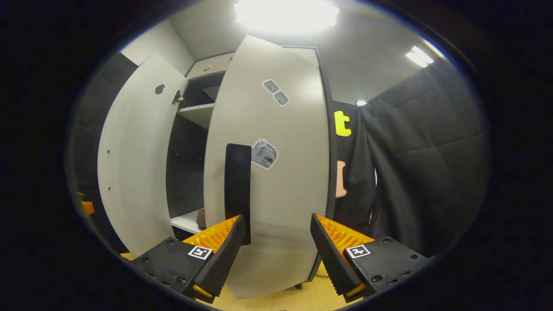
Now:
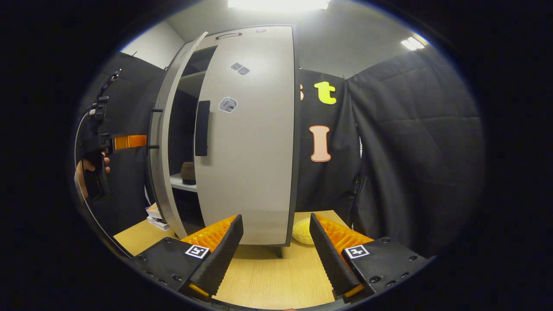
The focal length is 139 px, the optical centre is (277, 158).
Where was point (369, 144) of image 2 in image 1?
[384, 175]
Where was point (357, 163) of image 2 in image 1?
[372, 196]
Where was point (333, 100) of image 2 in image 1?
[348, 131]
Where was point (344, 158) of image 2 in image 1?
[360, 192]
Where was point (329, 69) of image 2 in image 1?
[342, 96]
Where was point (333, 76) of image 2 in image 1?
[346, 104]
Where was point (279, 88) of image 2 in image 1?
[313, 133]
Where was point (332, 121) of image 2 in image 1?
[347, 154]
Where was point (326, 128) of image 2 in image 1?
[342, 163]
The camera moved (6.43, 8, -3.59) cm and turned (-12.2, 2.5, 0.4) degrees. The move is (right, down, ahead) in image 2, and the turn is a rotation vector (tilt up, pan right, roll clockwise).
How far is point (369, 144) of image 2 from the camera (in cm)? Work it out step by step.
Match in image 1: (384, 175)
Lens distortion: too large to triangulate
Depth by eye ≈ 79.4 cm
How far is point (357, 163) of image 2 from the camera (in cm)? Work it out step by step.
Match in image 1: (372, 196)
Lens distortion: too large to triangulate
Depth by eye ≈ 94.4 cm
